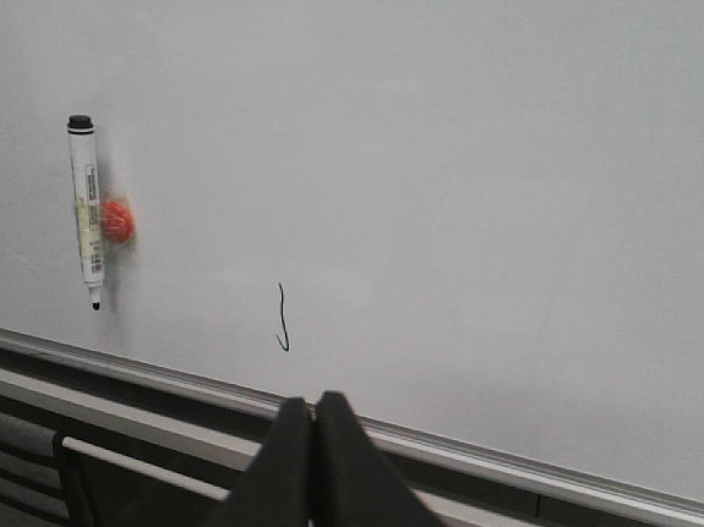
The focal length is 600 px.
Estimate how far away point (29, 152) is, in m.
0.426
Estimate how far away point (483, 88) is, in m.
0.277
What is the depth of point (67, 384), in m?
0.525
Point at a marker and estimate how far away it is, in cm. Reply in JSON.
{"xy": [80, 127], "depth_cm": 37.0}
